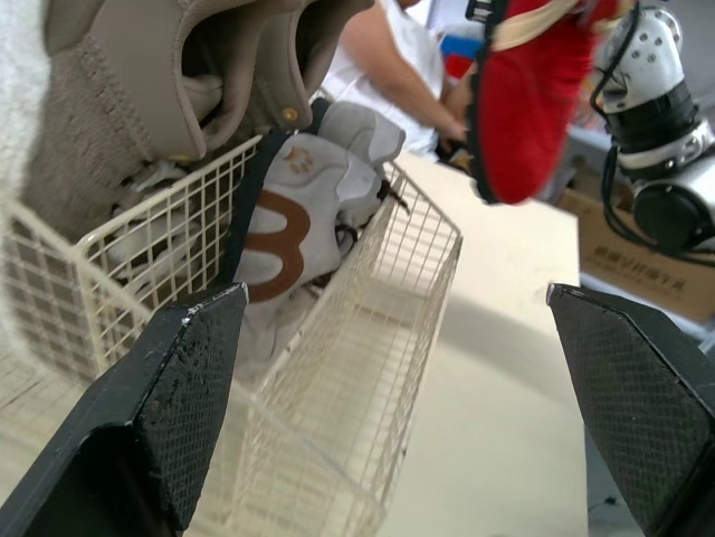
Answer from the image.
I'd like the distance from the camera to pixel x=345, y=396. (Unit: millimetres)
About 351 mm
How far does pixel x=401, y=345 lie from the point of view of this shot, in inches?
About 16.2 in
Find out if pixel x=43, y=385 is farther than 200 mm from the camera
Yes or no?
Yes
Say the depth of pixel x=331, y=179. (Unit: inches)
About 9.7 in
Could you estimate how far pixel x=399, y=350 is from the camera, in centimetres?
About 40.5 cm
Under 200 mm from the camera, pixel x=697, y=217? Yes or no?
No
